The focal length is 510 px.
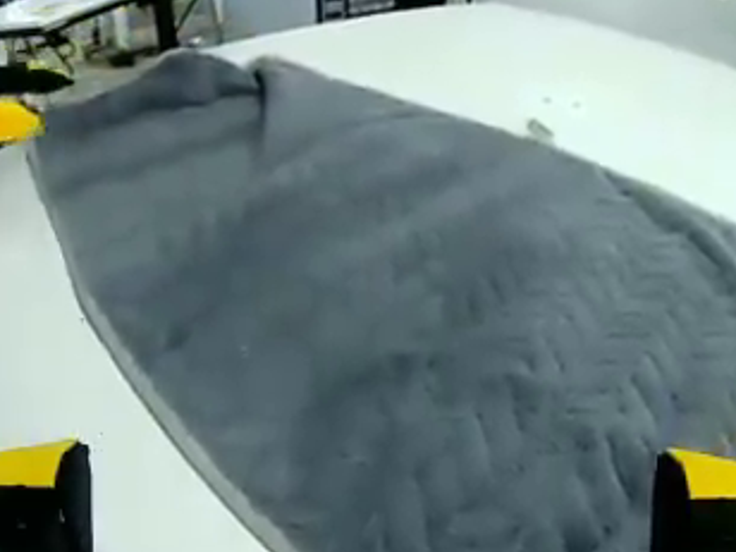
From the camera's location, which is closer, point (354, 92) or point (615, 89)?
point (354, 92)

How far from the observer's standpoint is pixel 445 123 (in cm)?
39.1

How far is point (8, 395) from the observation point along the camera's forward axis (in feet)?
0.60

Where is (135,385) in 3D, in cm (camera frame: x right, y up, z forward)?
(-9.8, -4.8, 19.5)

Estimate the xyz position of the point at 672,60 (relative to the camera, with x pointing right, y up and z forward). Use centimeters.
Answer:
(53.2, 35.7, 70.2)

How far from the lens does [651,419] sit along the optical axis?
176 millimetres

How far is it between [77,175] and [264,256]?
20.0cm

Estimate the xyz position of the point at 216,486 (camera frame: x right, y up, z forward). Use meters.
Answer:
(-0.052, -0.075, 0.162)

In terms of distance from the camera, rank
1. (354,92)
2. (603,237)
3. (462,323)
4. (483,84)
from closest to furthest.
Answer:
(462,323) → (603,237) → (354,92) → (483,84)

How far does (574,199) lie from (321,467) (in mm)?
232

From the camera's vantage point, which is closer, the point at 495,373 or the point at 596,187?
the point at 495,373

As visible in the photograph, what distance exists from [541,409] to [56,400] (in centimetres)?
20.1

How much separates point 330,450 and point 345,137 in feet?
0.85

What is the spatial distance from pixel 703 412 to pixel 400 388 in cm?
13.2

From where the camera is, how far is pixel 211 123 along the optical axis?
41.0cm

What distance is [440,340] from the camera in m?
0.22

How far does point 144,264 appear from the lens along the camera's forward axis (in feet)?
0.84

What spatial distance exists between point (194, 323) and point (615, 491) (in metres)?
0.19

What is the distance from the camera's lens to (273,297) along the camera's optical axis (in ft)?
0.78

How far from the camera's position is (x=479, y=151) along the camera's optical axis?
355 mm

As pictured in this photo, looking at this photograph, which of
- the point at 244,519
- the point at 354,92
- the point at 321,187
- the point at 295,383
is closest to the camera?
the point at 244,519

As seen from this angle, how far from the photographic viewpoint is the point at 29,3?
49.8 cm

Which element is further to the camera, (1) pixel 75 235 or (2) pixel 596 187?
(2) pixel 596 187
